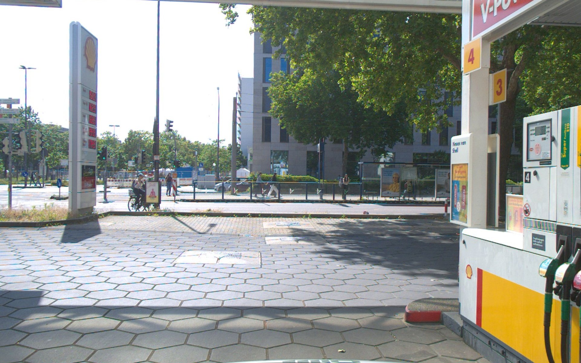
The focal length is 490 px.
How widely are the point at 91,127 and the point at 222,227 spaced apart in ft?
20.5

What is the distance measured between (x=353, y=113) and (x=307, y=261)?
49041mm

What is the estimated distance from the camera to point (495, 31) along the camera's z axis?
4.75 m

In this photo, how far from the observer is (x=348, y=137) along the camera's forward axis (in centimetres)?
5547

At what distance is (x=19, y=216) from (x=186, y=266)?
395 inches

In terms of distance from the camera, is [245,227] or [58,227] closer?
[58,227]

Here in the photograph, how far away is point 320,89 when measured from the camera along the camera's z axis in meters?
50.6

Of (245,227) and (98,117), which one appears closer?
(245,227)

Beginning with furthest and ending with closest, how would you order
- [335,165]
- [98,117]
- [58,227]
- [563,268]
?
[335,165]
[98,117]
[58,227]
[563,268]

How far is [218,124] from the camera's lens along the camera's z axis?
55.9 m

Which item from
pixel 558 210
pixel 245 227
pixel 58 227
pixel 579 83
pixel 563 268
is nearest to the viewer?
pixel 563 268

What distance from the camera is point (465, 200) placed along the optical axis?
490cm

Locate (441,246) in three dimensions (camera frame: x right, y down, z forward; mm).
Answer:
(3397, 1507, 11389)

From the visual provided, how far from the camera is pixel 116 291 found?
6459 millimetres

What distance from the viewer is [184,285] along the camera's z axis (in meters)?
6.82

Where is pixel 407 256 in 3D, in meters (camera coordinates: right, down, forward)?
(2.30, 1.52, 10.06)

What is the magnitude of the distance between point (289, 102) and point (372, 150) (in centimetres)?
1467

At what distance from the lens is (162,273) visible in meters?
7.71

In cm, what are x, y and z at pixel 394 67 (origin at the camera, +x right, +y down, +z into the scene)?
(353, -378, 1742)

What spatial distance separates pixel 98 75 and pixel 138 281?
12.5 meters

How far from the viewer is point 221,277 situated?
7.53 m

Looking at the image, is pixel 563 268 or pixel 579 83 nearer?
pixel 563 268

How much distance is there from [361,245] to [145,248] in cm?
487
